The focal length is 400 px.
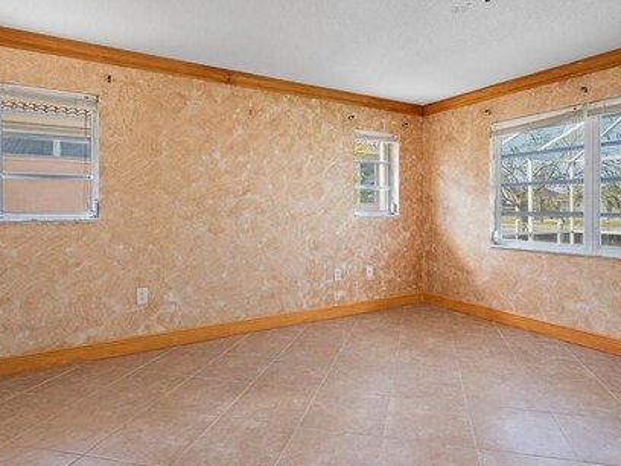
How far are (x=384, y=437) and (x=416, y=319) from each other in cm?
245

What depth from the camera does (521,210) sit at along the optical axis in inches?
169

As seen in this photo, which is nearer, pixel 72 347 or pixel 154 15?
pixel 154 15

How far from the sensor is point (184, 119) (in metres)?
3.76

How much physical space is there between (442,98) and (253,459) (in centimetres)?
435

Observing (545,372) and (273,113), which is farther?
(273,113)

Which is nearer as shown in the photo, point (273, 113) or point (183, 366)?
point (183, 366)

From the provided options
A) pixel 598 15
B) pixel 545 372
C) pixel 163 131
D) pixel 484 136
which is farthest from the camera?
pixel 484 136

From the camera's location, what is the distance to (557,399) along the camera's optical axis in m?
2.67

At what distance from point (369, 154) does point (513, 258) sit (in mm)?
2082

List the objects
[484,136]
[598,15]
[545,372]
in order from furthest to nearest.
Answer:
[484,136] > [545,372] > [598,15]

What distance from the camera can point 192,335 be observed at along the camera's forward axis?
3.92 m

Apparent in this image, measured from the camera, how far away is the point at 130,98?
11.6ft

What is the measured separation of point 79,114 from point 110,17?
0.95 metres

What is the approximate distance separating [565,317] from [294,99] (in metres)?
3.53

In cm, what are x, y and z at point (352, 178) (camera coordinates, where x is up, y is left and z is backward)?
(67, -52, -478)

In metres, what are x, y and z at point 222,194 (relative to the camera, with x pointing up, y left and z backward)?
(0.40, 0.86, -4.00)

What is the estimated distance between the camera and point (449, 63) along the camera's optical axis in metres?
3.57

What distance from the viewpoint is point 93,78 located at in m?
3.39

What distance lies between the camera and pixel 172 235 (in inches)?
149

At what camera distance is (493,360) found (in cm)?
337

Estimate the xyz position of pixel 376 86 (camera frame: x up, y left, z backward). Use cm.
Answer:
(166, -75, -433)

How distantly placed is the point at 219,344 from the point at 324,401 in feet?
4.80
